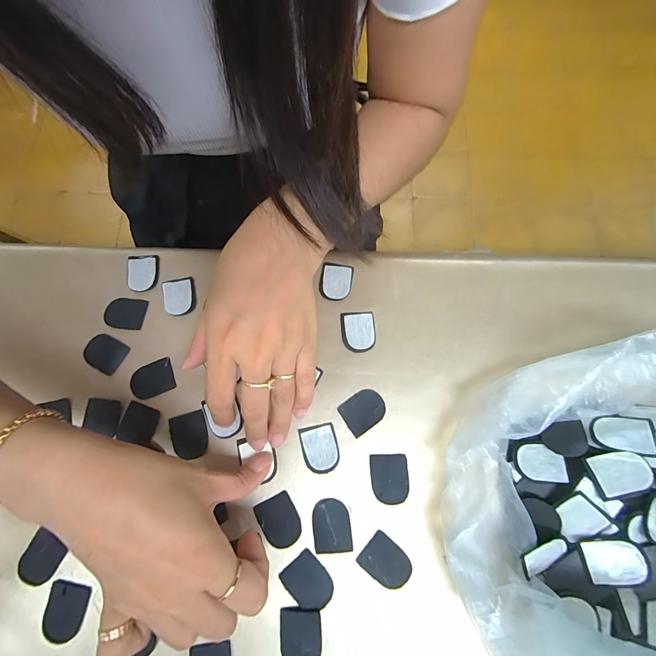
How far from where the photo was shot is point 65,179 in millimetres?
1187

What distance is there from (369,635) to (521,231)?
1.152 metres

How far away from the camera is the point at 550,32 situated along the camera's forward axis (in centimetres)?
130.6

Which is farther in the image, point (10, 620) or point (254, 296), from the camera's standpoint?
point (10, 620)

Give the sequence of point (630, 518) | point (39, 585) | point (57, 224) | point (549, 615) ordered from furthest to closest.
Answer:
point (57, 224) > point (39, 585) > point (630, 518) > point (549, 615)

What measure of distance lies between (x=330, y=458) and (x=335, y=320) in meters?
0.108

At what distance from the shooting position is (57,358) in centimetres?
27.6

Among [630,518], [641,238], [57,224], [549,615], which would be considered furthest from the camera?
[57,224]

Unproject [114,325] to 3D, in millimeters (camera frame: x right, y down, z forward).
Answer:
(-181, -2, 279)

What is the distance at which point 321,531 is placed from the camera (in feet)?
0.779

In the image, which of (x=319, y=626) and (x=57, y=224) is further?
(x=57, y=224)

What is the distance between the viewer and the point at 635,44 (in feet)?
4.095

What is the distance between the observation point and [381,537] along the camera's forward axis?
23.7 centimetres

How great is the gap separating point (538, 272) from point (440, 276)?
3.36 inches

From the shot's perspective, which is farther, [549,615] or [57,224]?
[57,224]

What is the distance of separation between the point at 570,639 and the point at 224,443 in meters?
0.234

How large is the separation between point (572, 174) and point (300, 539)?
1.364 metres

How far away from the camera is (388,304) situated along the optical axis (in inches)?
11.13

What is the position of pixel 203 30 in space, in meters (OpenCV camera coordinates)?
(-0.067, -0.160, 0.178)

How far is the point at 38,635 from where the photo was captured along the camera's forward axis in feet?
0.731

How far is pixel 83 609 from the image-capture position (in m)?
0.227

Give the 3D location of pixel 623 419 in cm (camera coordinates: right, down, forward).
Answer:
(20.5, 6.4, 22.9)

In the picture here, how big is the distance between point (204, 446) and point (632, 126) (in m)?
1.634
